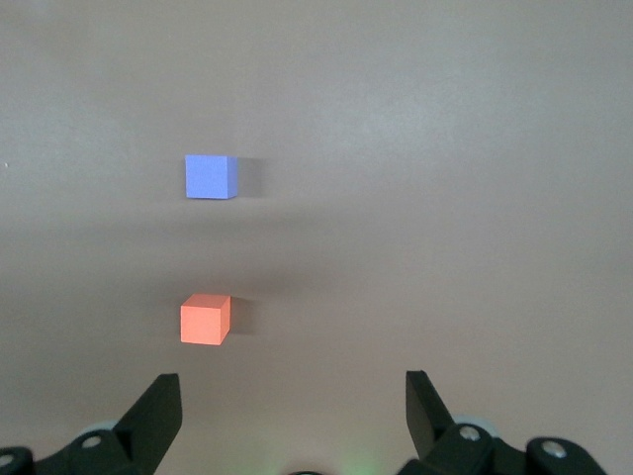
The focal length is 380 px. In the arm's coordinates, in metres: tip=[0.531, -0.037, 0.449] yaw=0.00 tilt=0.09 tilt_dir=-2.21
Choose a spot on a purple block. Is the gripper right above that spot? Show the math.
Purple block: pixel (211, 178)
Going straight down, the gripper lands at: (324, 223)
Error right in the picture ≈ -0.156 m
Error up in the picture ≈ 0.075 m
Picture right, in the arm's axes = (cos(yaw), sin(yaw)) = (cos(0.00), sin(0.00)) = (1.000, 0.000)
Picture up, in the arm's axes = (-sin(yaw), cos(yaw)) = (0.000, 1.000)
Move = error right * picture right + error up * picture up = -0.156 * (1.000, 0.000) + 0.075 * (0.000, 1.000) = (-0.156, 0.075) m
New position = tip + move = (0.531, -0.037) + (-0.156, 0.075) = (0.375, 0.038) m
Length of the move = sqrt((-0.156)^2 + 0.075^2) = 0.173 m
Lined up (within 0.02 m)? 0.173 >= 0.02, so no
